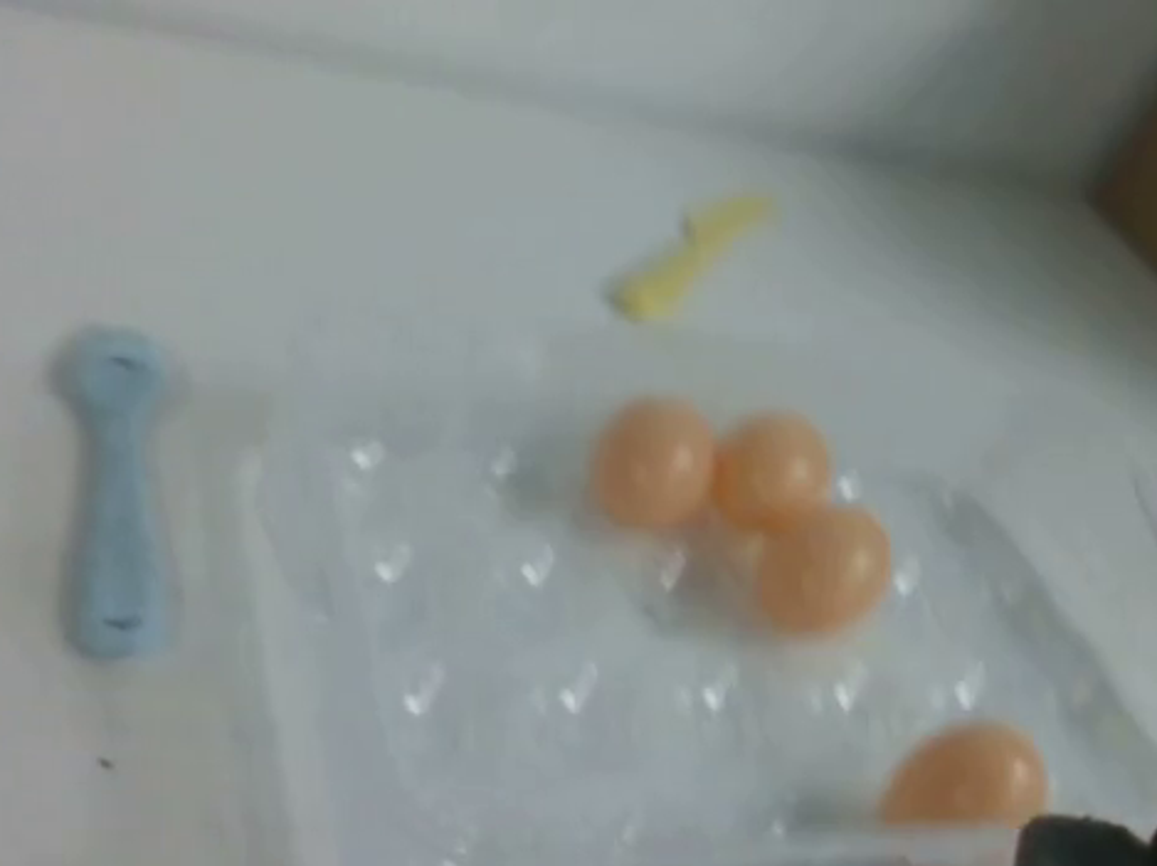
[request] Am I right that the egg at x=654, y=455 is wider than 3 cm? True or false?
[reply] True
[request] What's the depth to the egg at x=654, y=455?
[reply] 50.6 cm
